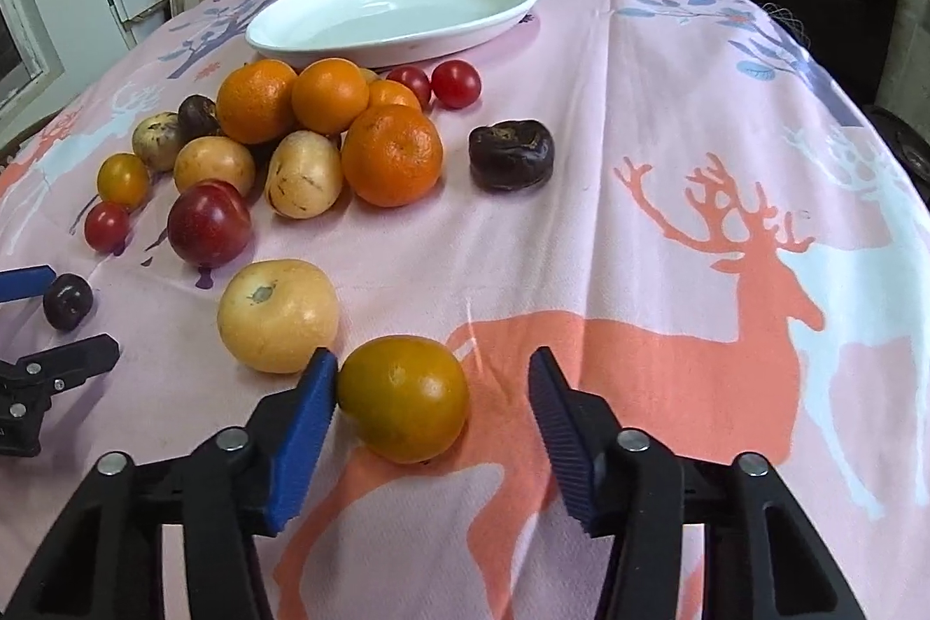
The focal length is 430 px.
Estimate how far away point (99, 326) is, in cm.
17.0
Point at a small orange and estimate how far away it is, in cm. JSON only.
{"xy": [391, 148], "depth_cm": 17.5}
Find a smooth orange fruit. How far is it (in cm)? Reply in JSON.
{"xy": [255, 97], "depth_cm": 18.6}
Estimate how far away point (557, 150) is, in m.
0.21
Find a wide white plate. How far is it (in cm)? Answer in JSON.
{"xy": [430, 8], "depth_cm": 36.5}
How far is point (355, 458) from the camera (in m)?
0.12
